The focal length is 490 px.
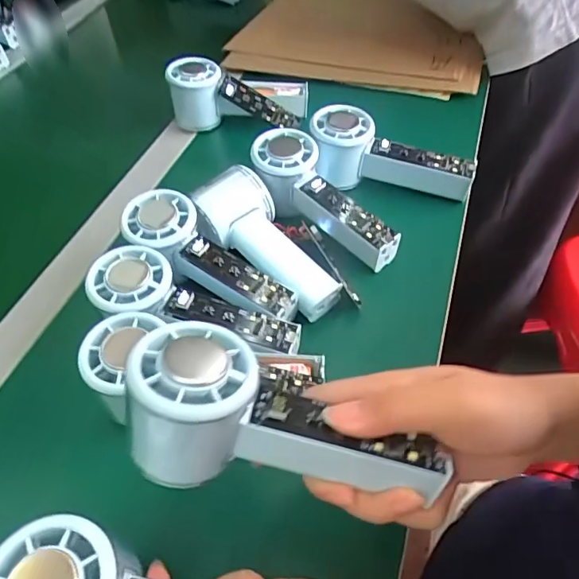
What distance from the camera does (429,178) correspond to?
17.09 inches

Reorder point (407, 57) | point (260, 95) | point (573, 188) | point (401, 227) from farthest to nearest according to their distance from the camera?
1. point (573, 188)
2. point (407, 57)
3. point (260, 95)
4. point (401, 227)

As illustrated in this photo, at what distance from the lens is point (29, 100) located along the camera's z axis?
0.698 meters

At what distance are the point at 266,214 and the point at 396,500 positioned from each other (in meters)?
0.252

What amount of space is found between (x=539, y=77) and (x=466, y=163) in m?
0.235

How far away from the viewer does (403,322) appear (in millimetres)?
381

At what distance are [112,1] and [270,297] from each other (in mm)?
898

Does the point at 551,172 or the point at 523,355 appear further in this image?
the point at 523,355

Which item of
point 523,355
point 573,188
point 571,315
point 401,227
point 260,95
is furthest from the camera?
point 523,355

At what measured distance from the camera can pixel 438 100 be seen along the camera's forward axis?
0.572 metres

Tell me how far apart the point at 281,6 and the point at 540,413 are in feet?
2.535

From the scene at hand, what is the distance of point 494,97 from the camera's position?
23.51 inches

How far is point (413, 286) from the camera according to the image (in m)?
0.396

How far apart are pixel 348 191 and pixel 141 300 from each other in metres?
0.234

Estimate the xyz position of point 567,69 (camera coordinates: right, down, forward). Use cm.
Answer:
(31.8, -25.1, 55.5)

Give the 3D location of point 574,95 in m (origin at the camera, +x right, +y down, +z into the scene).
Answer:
(0.336, -0.228, 0.573)

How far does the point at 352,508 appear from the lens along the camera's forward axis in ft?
0.755

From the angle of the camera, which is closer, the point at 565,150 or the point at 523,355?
the point at 565,150

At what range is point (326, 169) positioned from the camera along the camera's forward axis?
17.56 inches

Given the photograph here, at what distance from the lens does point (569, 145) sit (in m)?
0.619

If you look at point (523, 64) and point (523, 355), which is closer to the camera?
point (523, 64)

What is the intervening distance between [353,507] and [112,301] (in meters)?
0.202

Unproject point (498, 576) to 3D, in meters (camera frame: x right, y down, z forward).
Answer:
(0.157, 0.215, 0.365)
